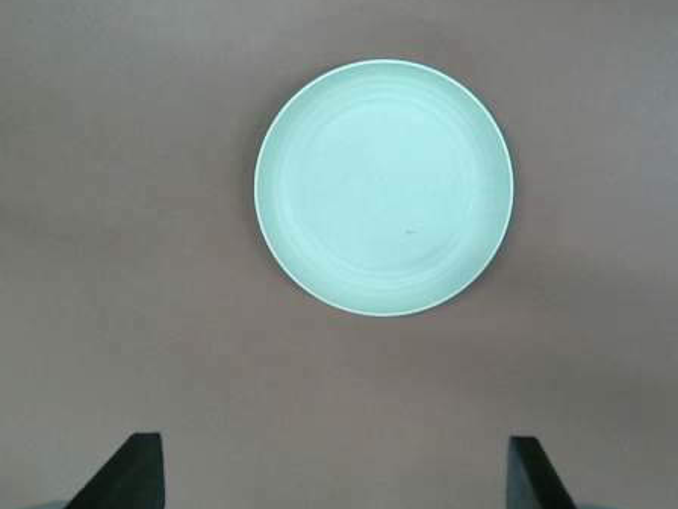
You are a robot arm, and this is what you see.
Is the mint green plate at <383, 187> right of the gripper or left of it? Should be right.
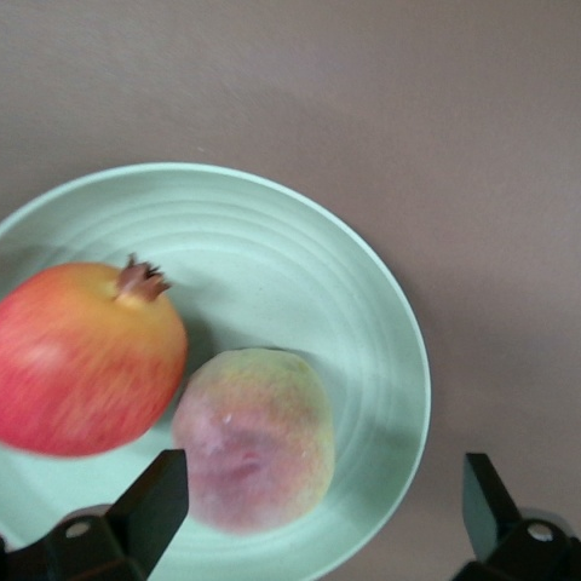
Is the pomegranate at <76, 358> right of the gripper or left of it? Should be left.
